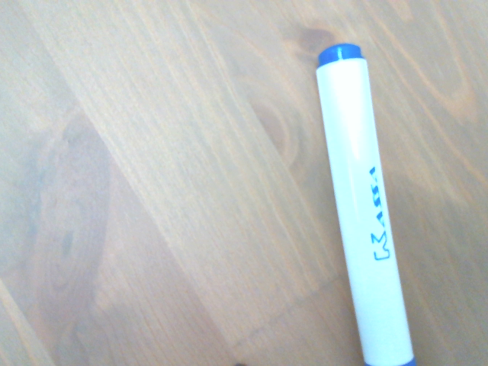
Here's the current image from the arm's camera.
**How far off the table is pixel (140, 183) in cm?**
0.0 cm.

